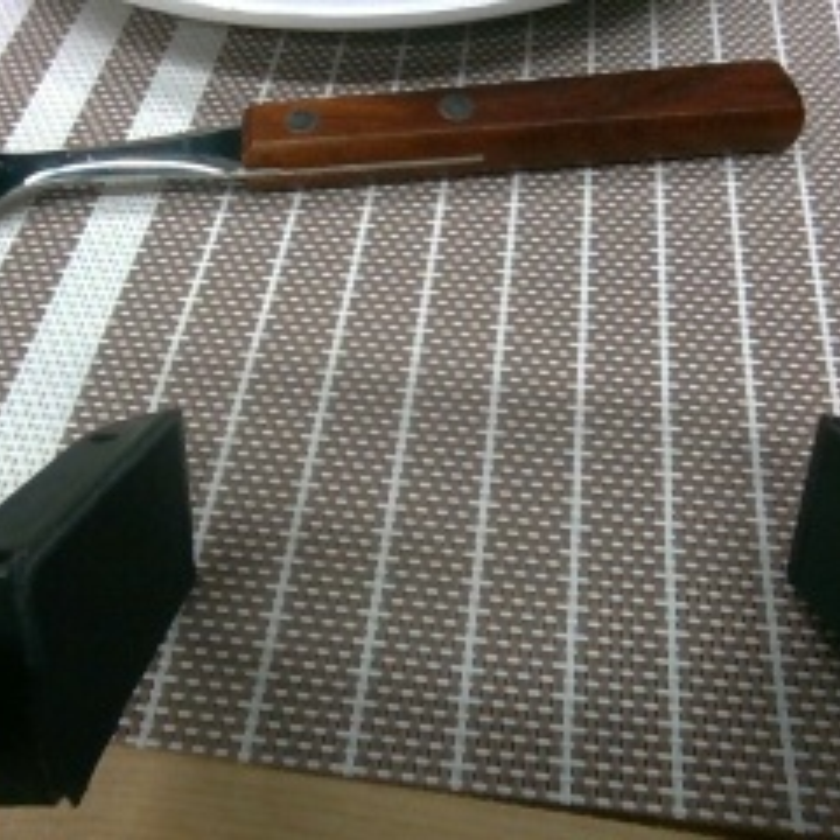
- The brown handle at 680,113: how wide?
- 0.6 inches
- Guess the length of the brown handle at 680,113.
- 3.8 inches
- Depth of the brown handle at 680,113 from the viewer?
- 5.1 inches
